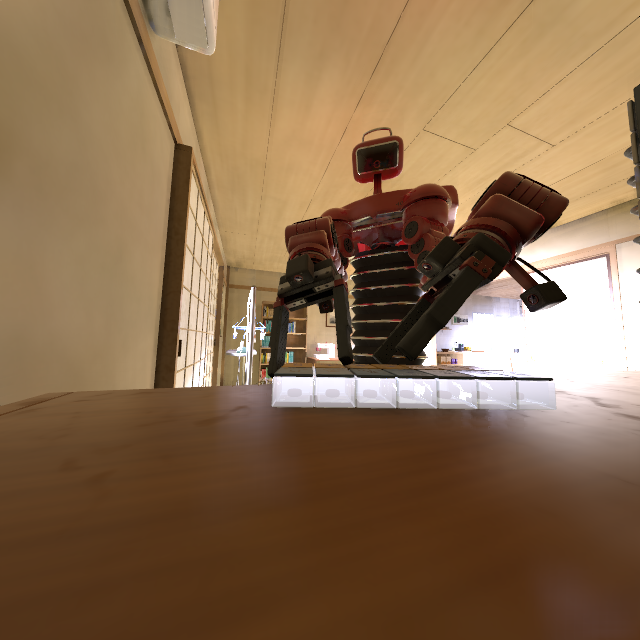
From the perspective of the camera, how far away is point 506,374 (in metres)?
0.195

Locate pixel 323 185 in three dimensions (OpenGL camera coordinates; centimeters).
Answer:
(3.0, 115.0, -194.1)

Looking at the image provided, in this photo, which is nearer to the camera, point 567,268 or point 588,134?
point 588,134

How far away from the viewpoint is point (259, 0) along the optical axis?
889 mm

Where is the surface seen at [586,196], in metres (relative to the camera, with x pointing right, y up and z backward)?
(2.358, 1.093, -2.008)

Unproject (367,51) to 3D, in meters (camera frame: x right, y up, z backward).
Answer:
(0.217, 1.228, -1.038)

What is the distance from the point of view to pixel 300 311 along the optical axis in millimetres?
4517

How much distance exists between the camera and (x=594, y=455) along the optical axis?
106 mm

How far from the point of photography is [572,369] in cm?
235.3

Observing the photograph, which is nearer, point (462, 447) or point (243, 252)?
point (462, 447)

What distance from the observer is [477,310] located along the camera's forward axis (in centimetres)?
609.5

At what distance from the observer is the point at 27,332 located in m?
0.398

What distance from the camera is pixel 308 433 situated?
12.4 cm

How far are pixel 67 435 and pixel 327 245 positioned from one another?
31.7 cm

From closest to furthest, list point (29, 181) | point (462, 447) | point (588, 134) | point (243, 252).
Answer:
1. point (462, 447)
2. point (29, 181)
3. point (588, 134)
4. point (243, 252)

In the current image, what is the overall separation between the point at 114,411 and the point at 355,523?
0.568ft

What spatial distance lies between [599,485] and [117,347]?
3.060ft

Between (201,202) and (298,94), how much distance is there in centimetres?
82.7

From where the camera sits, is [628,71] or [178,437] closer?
[178,437]

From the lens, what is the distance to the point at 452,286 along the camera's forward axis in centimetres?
19.8

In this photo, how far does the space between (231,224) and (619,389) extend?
2993 mm

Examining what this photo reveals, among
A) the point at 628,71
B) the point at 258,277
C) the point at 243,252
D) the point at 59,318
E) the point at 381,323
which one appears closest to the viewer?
the point at 59,318

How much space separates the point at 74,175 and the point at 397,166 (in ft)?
3.016
